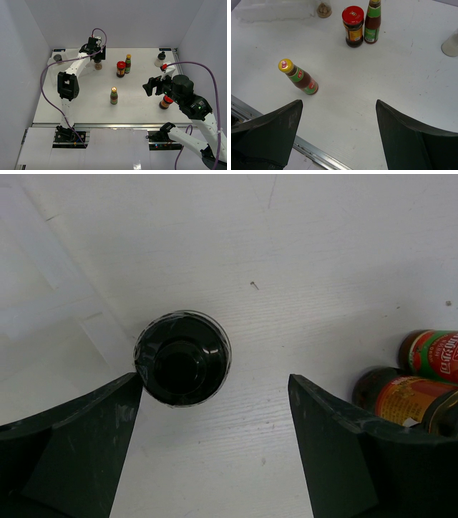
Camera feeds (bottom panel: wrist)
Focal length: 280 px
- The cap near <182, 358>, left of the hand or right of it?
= left
